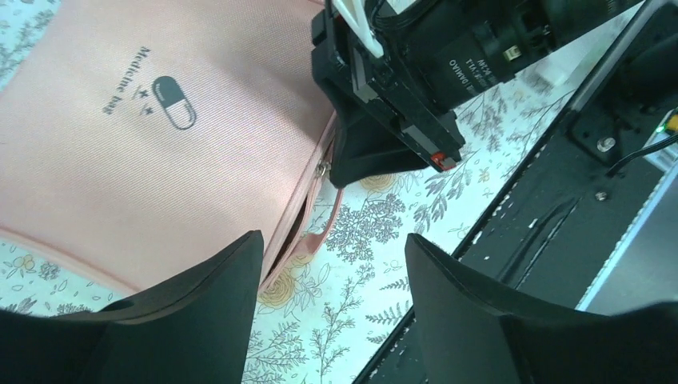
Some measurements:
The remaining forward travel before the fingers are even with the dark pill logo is 11.7 cm.
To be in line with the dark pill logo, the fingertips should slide 11.3 cm left.
